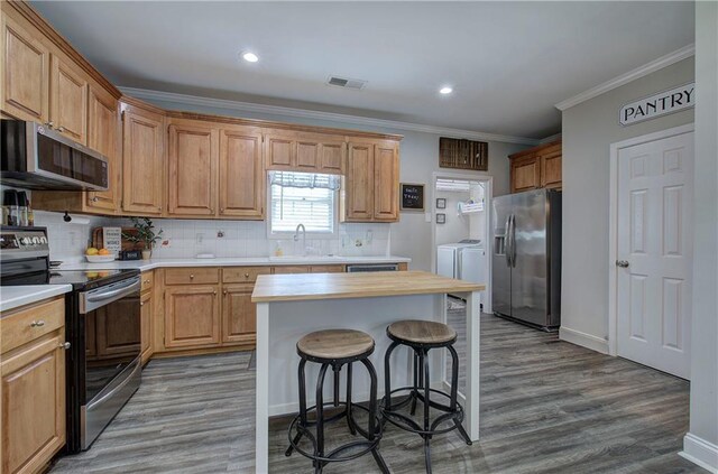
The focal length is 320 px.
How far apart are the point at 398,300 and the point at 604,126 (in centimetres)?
296

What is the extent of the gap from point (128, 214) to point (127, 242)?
493 millimetres

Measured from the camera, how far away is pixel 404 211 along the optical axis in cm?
453

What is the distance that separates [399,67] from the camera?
2.99 metres

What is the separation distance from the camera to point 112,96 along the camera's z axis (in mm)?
2834

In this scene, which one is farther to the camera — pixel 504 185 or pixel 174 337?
pixel 504 185

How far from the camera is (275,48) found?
2.69 metres

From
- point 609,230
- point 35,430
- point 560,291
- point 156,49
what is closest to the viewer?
point 35,430

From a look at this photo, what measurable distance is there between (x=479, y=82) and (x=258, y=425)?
3441 mm

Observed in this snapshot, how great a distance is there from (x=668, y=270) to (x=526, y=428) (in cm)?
201

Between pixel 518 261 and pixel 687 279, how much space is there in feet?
5.74

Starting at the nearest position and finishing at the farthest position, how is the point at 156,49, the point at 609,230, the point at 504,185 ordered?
1. the point at 156,49
2. the point at 609,230
3. the point at 504,185

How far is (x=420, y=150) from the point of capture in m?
4.61

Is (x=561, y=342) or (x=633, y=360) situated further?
(x=561, y=342)

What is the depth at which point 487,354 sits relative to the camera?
3.25 meters

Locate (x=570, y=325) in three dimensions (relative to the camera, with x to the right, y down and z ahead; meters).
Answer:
(2.41, 1.01, 3.70)

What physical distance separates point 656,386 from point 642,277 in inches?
37.1

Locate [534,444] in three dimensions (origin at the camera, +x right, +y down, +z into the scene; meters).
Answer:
(1.01, 1.19, 1.86)

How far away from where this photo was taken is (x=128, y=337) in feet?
7.36

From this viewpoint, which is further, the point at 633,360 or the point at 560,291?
the point at 560,291

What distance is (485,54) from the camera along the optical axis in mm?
2742

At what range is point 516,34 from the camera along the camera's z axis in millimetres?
2457

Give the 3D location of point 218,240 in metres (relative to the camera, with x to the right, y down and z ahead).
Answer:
(-1.62, 0.04, 3.73)
